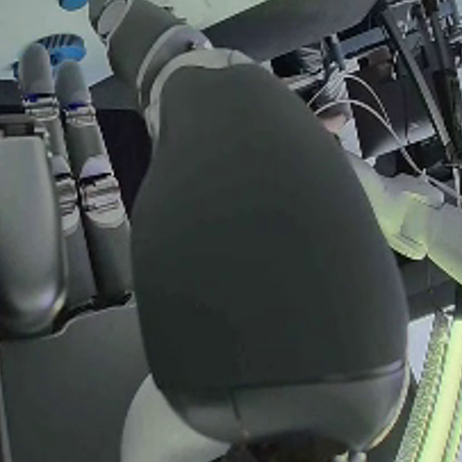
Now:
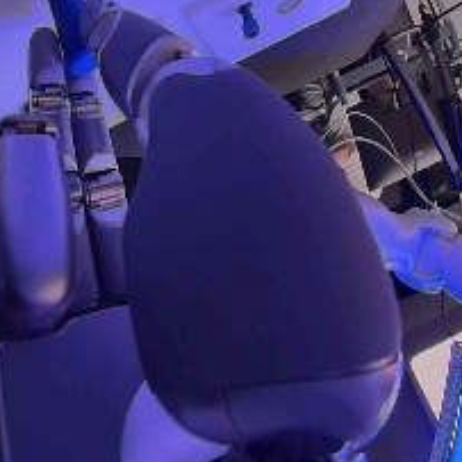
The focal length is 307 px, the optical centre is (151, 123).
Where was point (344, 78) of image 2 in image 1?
[343, 44]
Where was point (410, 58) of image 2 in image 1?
[410, 30]
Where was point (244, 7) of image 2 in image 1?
out of view
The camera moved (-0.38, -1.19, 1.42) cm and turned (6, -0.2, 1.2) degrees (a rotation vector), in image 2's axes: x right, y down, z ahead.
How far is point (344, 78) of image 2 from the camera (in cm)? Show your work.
In image 1: (343, 44)
Lens distortion: too large to triangulate
Depth ≈ 120.6 cm
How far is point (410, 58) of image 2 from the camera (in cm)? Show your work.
In image 1: (410, 30)
Lens distortion: too large to triangulate
Depth ≈ 115.8 cm
